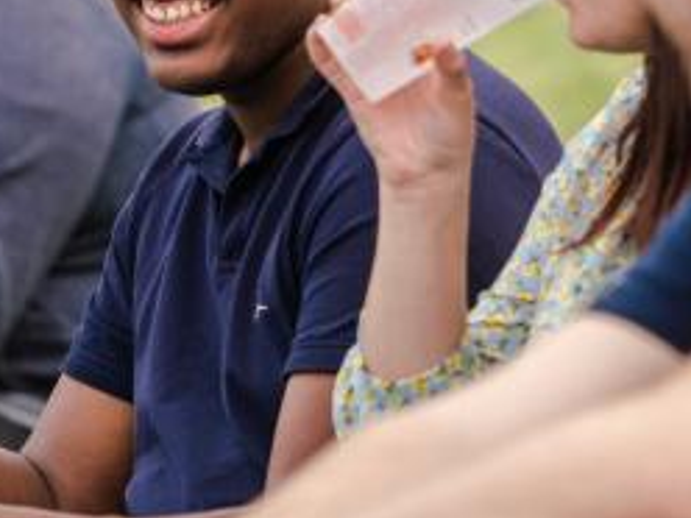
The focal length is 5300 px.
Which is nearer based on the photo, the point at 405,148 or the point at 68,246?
the point at 405,148

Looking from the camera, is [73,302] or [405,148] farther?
[73,302]

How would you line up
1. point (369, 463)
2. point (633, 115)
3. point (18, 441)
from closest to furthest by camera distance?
point (369, 463), point (633, 115), point (18, 441)

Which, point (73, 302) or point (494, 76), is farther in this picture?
point (73, 302)

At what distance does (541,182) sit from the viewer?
6.08 metres

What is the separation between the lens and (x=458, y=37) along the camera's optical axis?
5580mm

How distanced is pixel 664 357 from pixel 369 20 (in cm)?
141

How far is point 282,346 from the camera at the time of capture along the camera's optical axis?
20.0 ft

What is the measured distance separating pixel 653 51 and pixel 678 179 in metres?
0.14

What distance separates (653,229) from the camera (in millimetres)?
5314

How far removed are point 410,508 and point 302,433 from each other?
193cm

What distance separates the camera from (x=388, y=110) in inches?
222

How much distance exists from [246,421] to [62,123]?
1.89 metres

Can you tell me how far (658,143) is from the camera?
17.5ft

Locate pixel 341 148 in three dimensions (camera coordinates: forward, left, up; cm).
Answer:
(611, 0, 13)

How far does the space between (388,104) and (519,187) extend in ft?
1.32

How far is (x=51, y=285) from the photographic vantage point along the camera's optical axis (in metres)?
8.25

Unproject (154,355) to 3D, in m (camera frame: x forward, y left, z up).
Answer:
(6.35, 0.23, -0.11)

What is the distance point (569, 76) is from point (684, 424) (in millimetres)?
8114

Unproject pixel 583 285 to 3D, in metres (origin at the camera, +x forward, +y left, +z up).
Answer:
(5.39, -0.24, -0.03)

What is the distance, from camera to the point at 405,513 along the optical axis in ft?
12.8

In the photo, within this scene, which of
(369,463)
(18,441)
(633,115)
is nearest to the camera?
(369,463)

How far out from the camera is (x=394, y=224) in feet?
18.5
